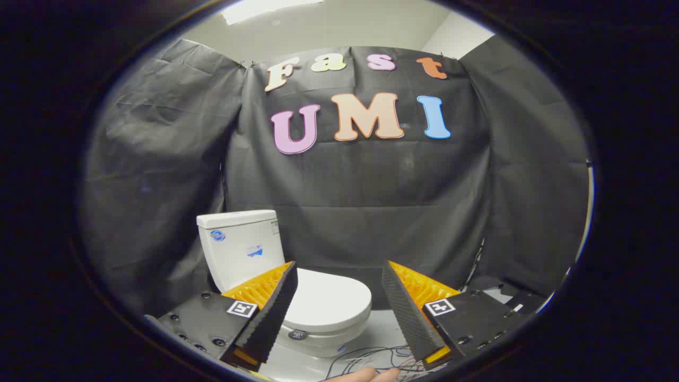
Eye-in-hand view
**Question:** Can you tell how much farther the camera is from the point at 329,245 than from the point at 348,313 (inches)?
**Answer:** 19.3 in.

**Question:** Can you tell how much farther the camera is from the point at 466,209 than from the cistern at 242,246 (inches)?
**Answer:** 8.4 in.

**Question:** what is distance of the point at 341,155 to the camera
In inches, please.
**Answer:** 32.6 in.

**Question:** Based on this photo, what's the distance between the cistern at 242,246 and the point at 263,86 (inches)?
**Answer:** 44.5 in.

